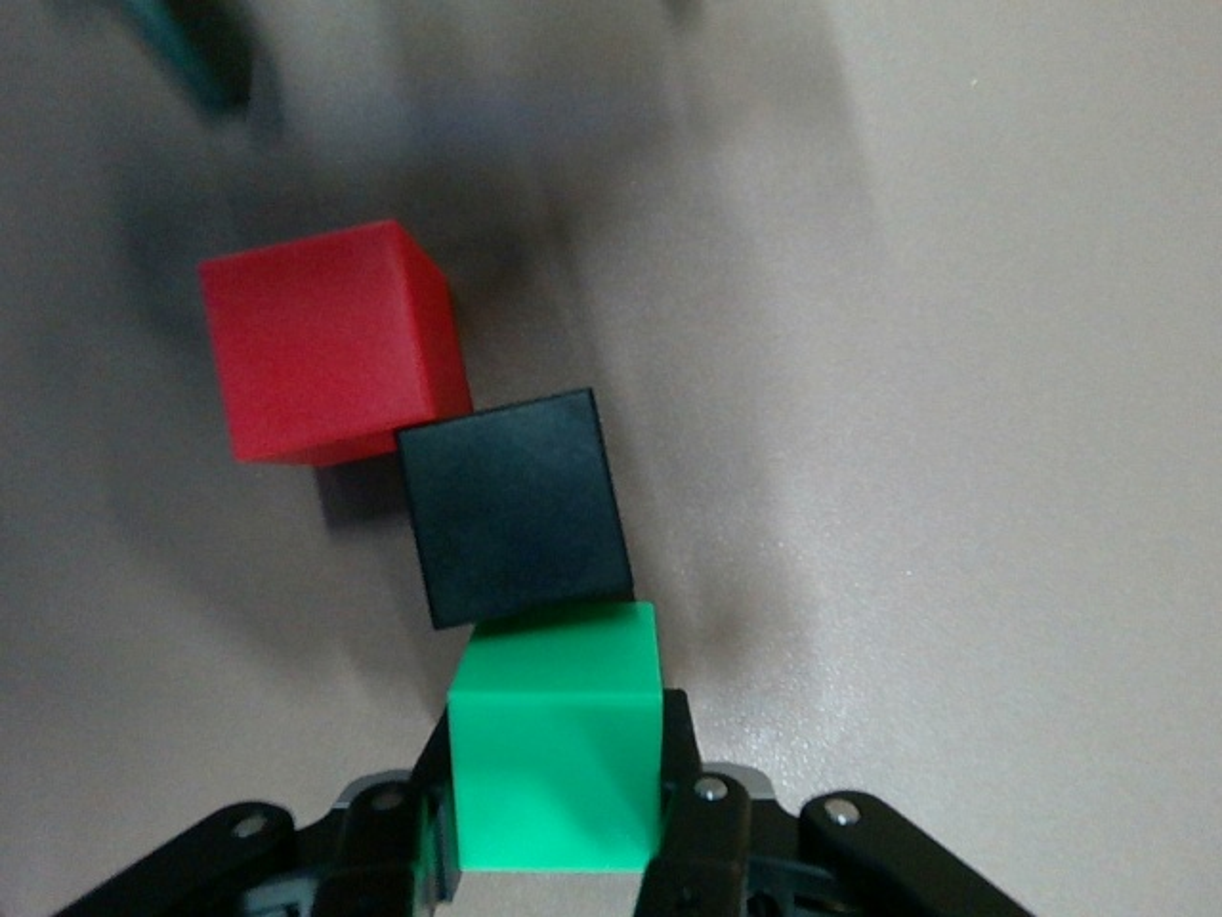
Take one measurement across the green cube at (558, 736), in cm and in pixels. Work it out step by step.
True span ≈ 3.4 cm
Edge pixels: (451, 736), (661, 736)
Span in pixels = 661 - 451 = 210 px
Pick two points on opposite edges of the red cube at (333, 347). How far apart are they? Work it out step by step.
True span ≈ 4.4 cm
Edge pixels: (218, 372), (454, 322)
Span in pixels = sqrt((454 - 218)^2 + (372 - 322)^2) = 241 px
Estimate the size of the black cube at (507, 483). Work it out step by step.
True span ≈ 3.4 cm
Edge pixels: (493, 410), (533, 608)
Span in pixels = sqrt((533 - 493)^2 + (608 - 410)^2) = 202 px
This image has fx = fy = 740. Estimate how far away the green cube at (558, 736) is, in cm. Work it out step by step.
Depth = focal length * true span / span in pixels = 740 * 3.4 / 210 = 12.0 cm
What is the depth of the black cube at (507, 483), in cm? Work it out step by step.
Depth = focal length * true span / span in pixels = 740 * 3.4 / 202 = 12.5 cm
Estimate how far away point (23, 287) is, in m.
0.159
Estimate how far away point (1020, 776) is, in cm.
16.3
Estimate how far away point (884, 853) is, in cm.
9.8
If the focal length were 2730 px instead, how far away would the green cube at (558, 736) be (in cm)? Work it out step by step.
Depth = focal length * true span / span in pixels = 2730 * 3.4 / 210 = 44.2 cm
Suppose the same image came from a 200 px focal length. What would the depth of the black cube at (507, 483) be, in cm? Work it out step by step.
Depth = focal length * true span / span in pixels = 200 * 3.4 / 202 = 3.4 cm
